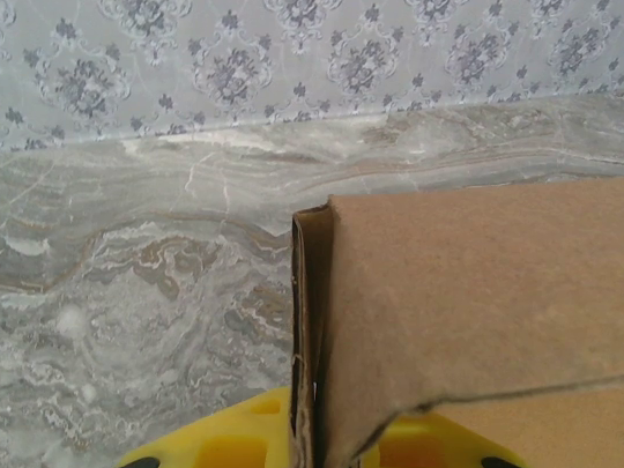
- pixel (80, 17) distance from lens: 0.32 meters
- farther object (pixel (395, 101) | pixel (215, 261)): pixel (395, 101)
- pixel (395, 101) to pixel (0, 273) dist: 0.36 meters
